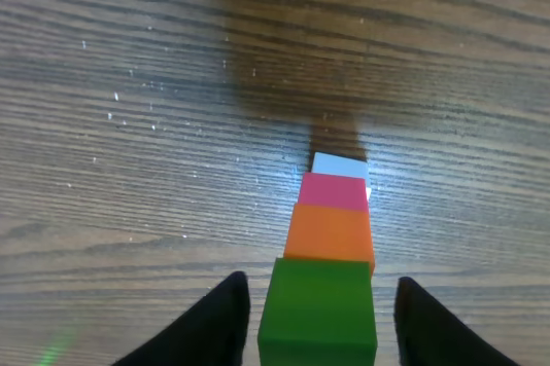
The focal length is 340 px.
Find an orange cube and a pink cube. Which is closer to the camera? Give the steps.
Orange cube: pixel (331, 235), depth: about 10.2 cm
Pink cube: pixel (334, 192), depth: about 12.2 cm
Depths: 10.2 < 12.2
Answer: orange cube
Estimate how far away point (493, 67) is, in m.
0.139
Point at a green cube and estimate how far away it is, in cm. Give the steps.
Location: (319, 313)
Opposite edges: (264, 314), (373, 314)
Apparent span = 373 - 264 = 109 px
Real span: about 2.5 cm
Depth = focal length * real span / apparent span = 340 * 2.5 / 109 = 7.8 cm
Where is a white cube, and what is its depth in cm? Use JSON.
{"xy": [341, 166], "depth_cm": 16.1}
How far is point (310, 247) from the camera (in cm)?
9.6
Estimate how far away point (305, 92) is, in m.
0.148
